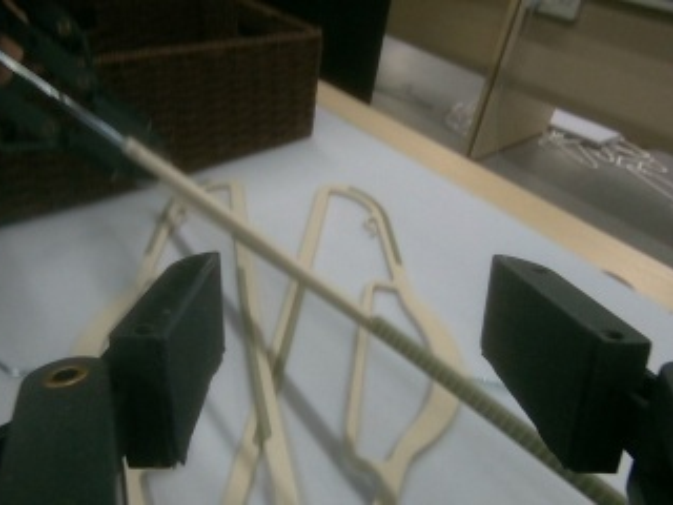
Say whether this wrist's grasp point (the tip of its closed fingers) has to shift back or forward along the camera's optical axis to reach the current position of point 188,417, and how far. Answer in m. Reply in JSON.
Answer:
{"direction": "back", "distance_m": 0.038}

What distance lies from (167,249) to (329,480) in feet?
0.738

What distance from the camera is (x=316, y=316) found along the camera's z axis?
334mm

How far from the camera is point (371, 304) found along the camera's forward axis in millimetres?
350

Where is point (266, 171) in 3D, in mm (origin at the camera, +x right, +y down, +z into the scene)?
(-75, -85, 479)

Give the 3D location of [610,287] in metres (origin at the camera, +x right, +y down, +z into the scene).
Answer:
(0.230, 0.029, 0.394)

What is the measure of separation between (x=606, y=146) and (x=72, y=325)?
2410 millimetres

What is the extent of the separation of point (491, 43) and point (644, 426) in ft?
6.380

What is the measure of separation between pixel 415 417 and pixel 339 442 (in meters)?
0.051

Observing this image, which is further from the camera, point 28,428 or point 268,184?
point 268,184

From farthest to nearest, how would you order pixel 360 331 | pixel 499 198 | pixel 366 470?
1. pixel 499 198
2. pixel 360 331
3. pixel 366 470

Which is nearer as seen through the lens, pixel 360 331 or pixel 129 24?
pixel 360 331

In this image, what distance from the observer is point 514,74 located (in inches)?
67.86

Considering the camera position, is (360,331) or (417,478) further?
(360,331)

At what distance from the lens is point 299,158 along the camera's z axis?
0.506 metres

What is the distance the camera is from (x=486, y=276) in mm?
389

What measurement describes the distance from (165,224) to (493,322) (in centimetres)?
34.8

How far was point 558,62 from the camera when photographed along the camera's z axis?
1.579 m

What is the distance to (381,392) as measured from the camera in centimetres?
29.2

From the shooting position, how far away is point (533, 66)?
5.424ft

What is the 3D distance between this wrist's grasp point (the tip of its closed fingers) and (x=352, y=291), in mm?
247

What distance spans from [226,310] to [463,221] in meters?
0.244

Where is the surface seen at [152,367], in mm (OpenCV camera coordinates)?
(-27, 17, 66)

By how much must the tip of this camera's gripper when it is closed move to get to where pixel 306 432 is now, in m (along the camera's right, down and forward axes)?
(-0.021, 0.097, 0.153)

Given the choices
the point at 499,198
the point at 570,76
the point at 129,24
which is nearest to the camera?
the point at 499,198

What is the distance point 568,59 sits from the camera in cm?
154.7

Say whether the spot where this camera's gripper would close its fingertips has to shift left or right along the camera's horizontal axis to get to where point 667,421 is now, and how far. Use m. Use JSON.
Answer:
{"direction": "right", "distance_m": 0.042}
